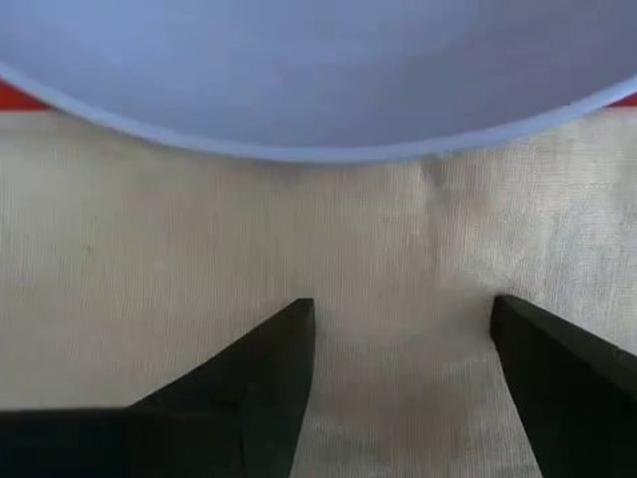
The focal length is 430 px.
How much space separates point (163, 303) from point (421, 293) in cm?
6.2

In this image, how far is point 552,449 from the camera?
0.244 ft

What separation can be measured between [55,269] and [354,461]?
0.286 ft

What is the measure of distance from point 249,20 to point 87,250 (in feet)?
0.218

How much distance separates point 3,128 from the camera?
4.41 inches

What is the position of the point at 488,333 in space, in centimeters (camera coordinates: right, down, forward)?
(4.0, 2.2, 9.9)

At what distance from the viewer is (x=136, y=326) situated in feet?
0.358

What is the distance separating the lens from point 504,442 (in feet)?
0.326

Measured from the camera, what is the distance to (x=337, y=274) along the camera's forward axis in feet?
0.335

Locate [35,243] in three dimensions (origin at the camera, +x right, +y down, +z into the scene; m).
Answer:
(-0.068, 0.001, 0.112)

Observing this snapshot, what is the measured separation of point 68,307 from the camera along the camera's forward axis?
0.365 ft

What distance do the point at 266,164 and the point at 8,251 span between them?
0.067 metres

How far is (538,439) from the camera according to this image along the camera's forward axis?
3.12 inches

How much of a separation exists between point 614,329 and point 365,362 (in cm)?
6.0

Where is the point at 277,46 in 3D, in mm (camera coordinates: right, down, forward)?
(-9, -42, 96)

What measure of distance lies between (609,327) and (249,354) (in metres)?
0.083

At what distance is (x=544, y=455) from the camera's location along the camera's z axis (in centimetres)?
7.8

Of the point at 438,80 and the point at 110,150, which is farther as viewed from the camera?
the point at 110,150

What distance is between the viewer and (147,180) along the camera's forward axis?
107 millimetres
